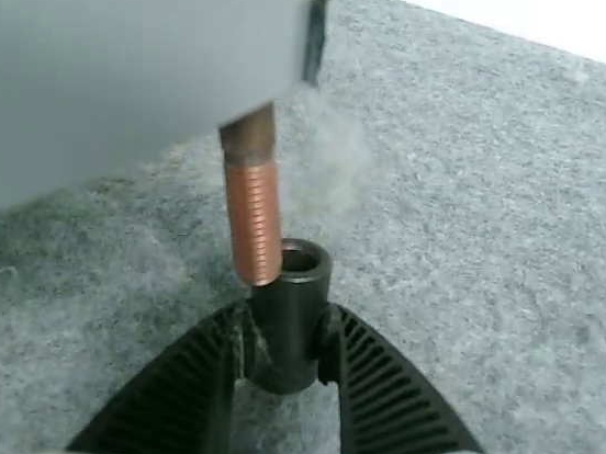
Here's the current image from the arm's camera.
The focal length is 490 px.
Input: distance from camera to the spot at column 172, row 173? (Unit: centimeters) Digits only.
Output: 24.3
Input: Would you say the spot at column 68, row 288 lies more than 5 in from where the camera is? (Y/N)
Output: Y
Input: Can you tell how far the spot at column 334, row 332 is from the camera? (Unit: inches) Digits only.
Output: 4.6
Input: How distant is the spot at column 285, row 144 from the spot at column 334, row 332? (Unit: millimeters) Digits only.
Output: 164
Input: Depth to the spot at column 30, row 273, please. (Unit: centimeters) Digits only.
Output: 19.9
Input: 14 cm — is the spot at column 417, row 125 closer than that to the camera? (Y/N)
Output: N
